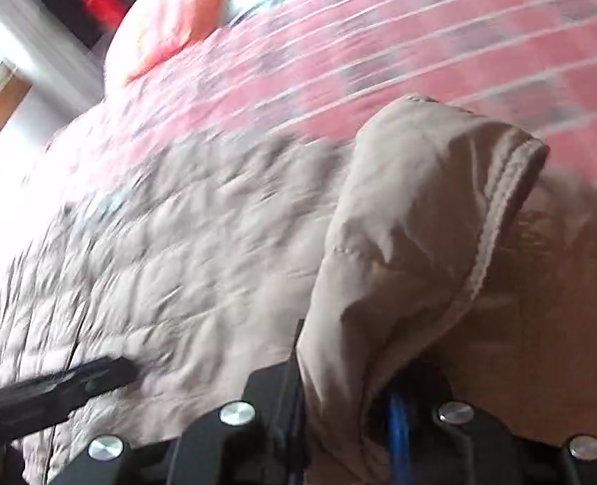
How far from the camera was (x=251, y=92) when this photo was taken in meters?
0.407

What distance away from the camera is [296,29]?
44.2 centimetres

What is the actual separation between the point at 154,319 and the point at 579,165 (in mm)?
295

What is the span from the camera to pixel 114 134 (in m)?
0.552

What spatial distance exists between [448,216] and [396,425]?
4.7cm

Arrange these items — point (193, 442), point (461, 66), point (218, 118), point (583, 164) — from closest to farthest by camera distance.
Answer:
1. point (193, 442)
2. point (583, 164)
3. point (461, 66)
4. point (218, 118)

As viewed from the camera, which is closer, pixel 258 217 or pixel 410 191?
pixel 410 191

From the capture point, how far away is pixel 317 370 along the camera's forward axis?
0.089 metres

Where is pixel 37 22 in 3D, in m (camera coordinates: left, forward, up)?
(1.303, 1.594, 1.034)

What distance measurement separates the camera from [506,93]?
0.816ft

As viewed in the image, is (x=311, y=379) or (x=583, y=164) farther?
(x=583, y=164)

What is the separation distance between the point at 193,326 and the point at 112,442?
20.6cm

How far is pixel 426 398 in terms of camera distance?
81 millimetres

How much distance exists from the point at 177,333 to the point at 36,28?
6.821 feet

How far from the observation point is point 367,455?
0.292 ft

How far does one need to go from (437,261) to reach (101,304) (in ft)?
1.094

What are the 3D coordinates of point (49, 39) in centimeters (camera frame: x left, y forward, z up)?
(124.3, 165.8, 95.5)

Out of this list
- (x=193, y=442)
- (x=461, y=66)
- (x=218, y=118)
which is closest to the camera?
(x=193, y=442)

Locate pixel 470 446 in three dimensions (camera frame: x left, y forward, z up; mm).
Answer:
(-29, 65, -36)

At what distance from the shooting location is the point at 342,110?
0.320 m

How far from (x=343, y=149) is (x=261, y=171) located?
0.064 m

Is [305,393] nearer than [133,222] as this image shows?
Yes

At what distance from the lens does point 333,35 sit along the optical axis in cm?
39.5
